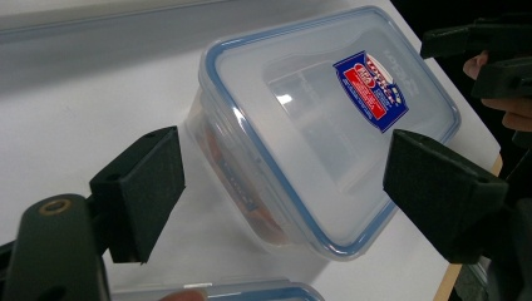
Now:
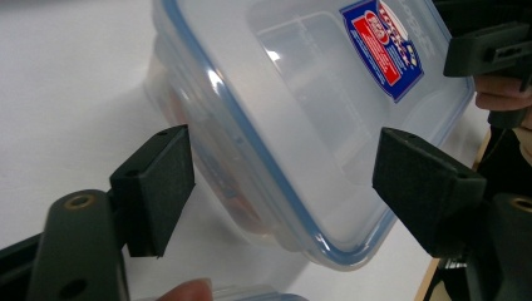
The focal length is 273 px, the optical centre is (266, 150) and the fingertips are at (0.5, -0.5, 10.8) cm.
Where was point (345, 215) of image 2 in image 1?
[341, 216]
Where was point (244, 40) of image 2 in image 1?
[260, 90]
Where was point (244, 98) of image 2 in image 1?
[261, 131]
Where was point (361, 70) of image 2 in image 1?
[352, 109]
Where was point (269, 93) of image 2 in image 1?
[279, 127]
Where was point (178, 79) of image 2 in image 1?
[216, 119]
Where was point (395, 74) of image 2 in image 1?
[382, 111]
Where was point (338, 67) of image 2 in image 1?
[332, 107]
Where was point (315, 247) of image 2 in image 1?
[316, 241]
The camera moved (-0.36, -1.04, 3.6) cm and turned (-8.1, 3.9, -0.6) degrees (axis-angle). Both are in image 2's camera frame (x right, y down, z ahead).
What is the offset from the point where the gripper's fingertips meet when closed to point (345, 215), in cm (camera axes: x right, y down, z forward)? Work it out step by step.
In image 1: (341, 216)
Lens distortion: small
Corrected for the turn = (341, 216) rotated by (8.1, -3.9, 0.6) degrees = (319, 176)
Disparity in y = 176 − 215 = -39 px
Pixels from centre = 176 − 150 = 26 px
Depth = (focal length × move down − pixels from centre × move ahead) ÷ disparity = (273 × (-1.04) − 26 × 3.6) ÷ (-39) = (-283.92 − 93.6) ÷ (-39) = -377.52 ÷ (-39) = 9.7 cm
Right of the camera = (x − centre x) × depth ÷ focal length = (345 − 266) × 9.7 ÷ 273 = 2.8 cm
Down from the camera = (y − centre y) × depth ÷ focal length = (215 − 150) × 9.7 ÷ 273 = 2.3 cm
Offset = (right, down, depth) − fingertips = (2.8, 2.3, 9.7) − (0.5, -0.5, 10.8) = (2.3, 2.8, -1.1) cm
If I closed now, would that point be between the fingertips? no
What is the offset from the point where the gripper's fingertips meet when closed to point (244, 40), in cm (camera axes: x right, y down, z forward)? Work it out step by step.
In image 1: (260, 90)
Lens distortion: small
Corrected for the turn = (260, 90) rotated by (8.1, -3.9, 0.6) degrees = (242, 47)
Disparity in y = 47 − 40 = 7 px, too small to triangulate
Depth ≈ 9.4 cm
Right of the camera = (x − centre x) × depth ÷ focal length = (244 − 266) × 9.4 ÷ 273 = -0.8 cm
Down from the camera = (y − centre y) × depth ÷ focal length = (40 − 150) × 9.4 ÷ 273 = -3.8 cm
Offset = (right, down, depth) − fingertips = (-0.8, -3.8, 9.4) − (0.5, -0.5, 10.8) = (-1.3, -3.3, -1.4) cm
If I closed now, would that point be between the fingertips? no
